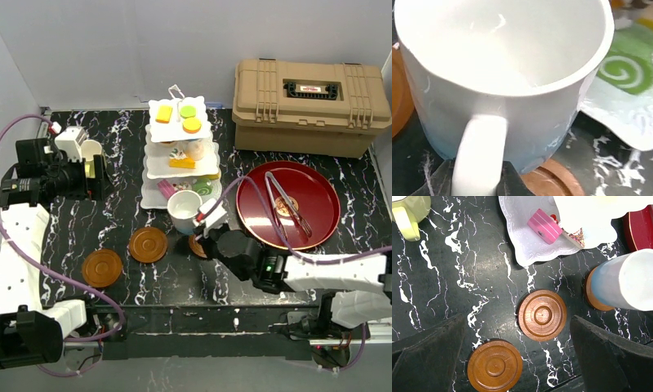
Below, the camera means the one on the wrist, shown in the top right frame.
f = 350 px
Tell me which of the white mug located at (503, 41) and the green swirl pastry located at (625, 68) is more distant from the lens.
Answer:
green swirl pastry
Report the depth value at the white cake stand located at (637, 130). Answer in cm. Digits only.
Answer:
29.9
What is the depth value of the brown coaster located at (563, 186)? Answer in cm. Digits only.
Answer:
27.3
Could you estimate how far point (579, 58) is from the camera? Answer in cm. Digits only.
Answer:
15.9
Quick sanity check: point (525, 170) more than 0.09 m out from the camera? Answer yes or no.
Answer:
Yes
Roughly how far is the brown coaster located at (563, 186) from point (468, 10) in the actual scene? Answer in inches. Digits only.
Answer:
6.2
